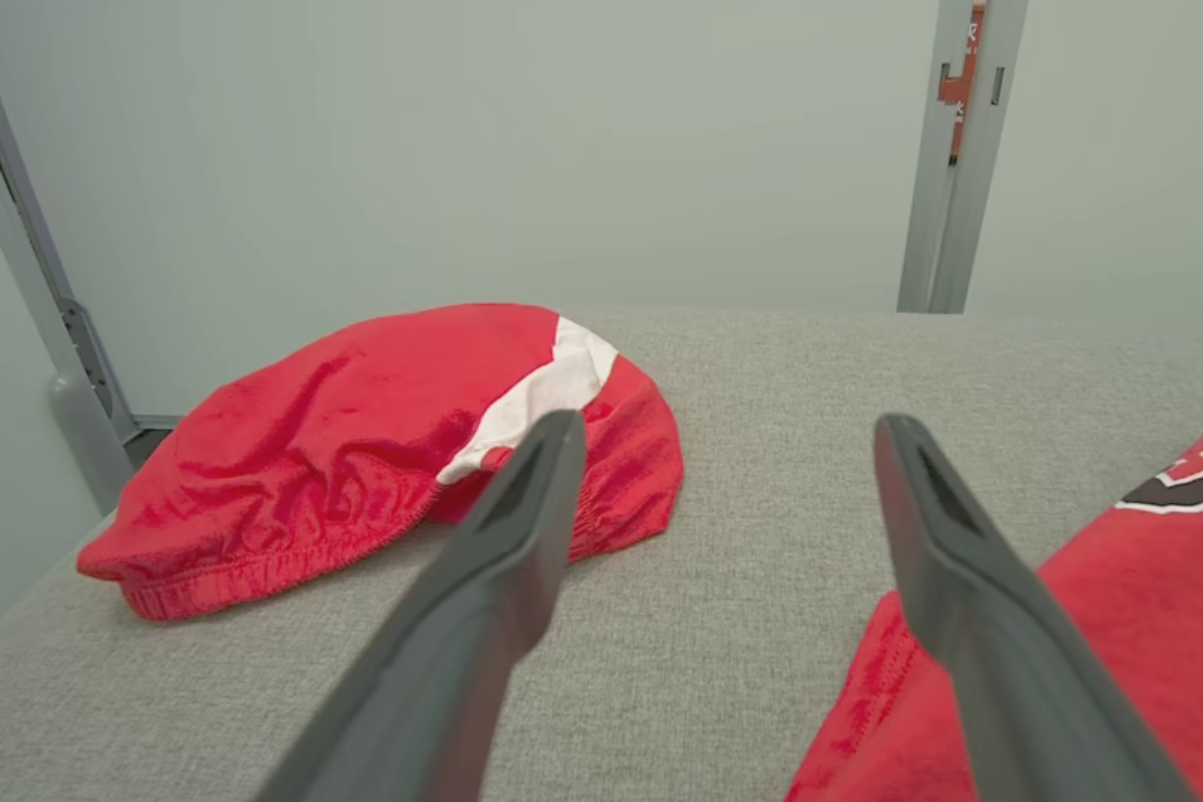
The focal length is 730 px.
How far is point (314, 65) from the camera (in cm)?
70.0
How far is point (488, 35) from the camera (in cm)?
68.5
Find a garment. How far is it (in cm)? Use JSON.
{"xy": [350, 445], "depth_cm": 28.9}
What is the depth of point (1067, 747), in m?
0.062
